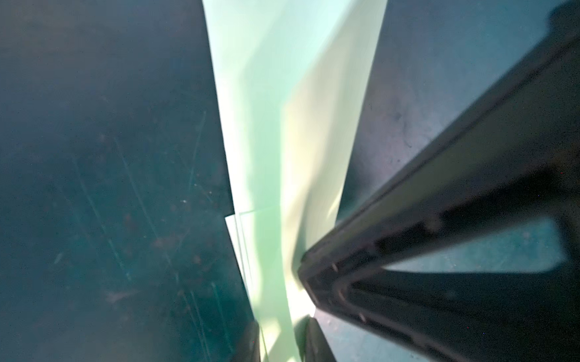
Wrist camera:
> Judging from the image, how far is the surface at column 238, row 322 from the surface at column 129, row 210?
They're about 6.0 cm apart.
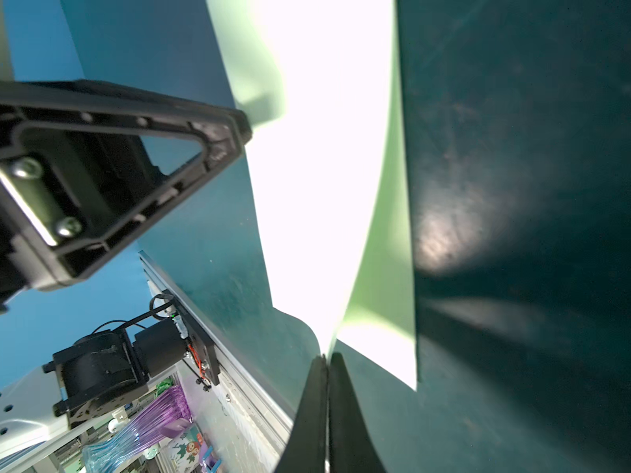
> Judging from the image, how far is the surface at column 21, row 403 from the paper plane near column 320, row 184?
They're about 38.7 cm apart.
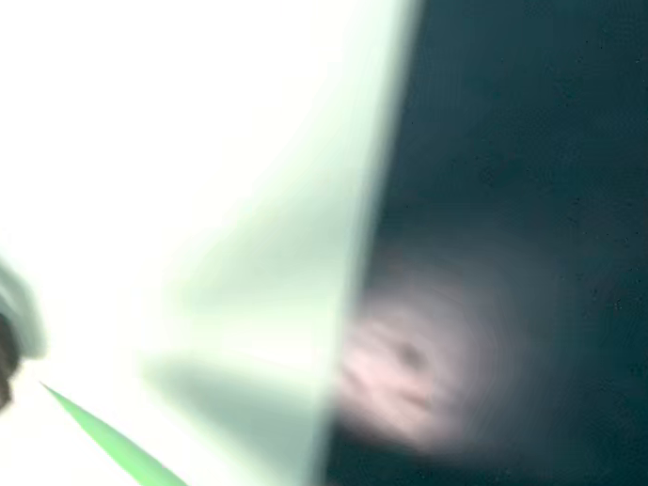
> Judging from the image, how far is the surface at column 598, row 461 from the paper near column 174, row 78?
They're about 6.6 cm apart.
